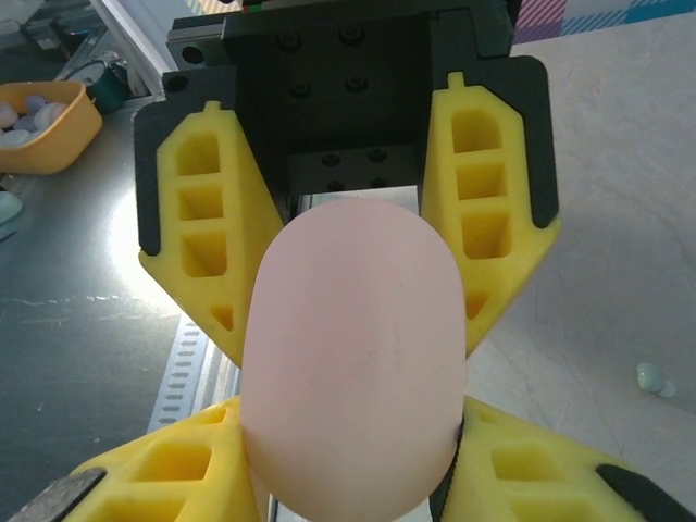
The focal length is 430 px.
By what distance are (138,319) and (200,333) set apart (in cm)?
8.5

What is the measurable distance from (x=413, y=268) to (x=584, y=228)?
396 millimetres

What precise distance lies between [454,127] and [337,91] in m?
0.04

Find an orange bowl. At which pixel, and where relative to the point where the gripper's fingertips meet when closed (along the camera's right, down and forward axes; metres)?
(44, 131), offset (-0.469, -0.241, 0.569)

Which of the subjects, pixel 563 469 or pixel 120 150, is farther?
pixel 120 150

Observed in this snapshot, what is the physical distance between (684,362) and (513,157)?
338 mm

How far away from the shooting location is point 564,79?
0.53 metres

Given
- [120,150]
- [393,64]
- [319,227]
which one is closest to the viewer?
[319,227]

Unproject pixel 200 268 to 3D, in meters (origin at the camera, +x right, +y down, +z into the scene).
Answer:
(-0.034, 0.001, 0.103)

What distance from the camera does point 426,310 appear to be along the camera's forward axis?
7.7 cm

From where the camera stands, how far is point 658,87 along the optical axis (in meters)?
0.49

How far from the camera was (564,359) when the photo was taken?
346 millimetres

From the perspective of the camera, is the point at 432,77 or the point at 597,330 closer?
the point at 432,77

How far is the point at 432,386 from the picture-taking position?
0.241 feet

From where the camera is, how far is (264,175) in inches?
4.73

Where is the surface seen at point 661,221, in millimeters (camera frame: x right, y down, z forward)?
(297, -38, 395)

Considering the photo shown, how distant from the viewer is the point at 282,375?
0.07m

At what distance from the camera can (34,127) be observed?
689 millimetres
